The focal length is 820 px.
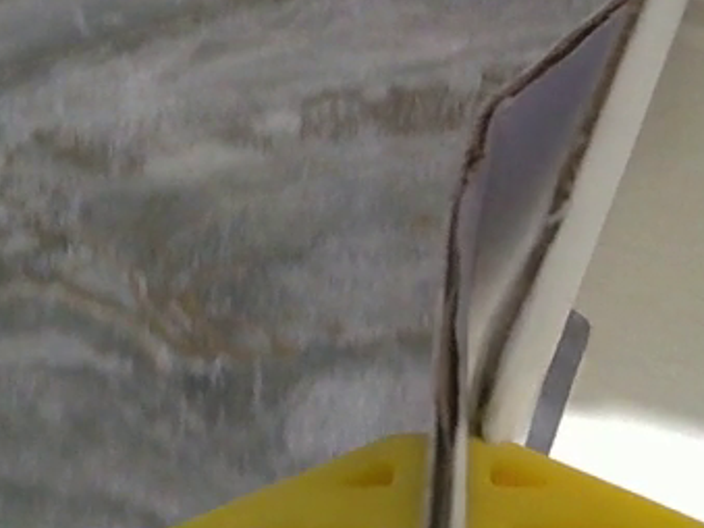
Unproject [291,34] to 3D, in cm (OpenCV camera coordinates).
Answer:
(-2.4, -9.1, 31.8)

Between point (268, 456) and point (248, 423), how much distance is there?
0.011m

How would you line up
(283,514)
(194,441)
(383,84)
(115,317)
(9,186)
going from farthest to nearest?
(383,84)
(9,186)
(115,317)
(194,441)
(283,514)

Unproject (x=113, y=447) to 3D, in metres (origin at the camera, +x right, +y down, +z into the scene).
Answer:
(-0.058, 0.045, 0.212)

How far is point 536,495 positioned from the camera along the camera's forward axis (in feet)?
0.249

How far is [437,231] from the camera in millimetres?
257

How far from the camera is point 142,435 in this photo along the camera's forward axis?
214 millimetres

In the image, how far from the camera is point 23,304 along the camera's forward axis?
0.237m

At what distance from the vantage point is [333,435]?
215 mm

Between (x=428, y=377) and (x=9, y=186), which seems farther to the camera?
(x=9, y=186)

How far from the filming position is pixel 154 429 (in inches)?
8.48

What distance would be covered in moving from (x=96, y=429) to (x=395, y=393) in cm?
7.6

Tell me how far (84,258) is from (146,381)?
4.7 cm

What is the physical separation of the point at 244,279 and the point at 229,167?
0.047 metres

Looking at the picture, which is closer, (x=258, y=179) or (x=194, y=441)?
(x=194, y=441)

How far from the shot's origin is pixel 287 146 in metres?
0.279

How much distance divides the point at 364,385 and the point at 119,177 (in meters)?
0.108

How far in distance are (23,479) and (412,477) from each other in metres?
0.154

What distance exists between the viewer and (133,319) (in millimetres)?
235

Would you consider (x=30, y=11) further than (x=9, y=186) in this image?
Yes

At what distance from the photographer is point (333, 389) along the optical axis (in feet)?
0.733

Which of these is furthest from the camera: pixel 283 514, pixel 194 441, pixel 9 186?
pixel 9 186

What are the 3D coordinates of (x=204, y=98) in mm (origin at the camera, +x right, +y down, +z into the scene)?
(-52, -59, 293)
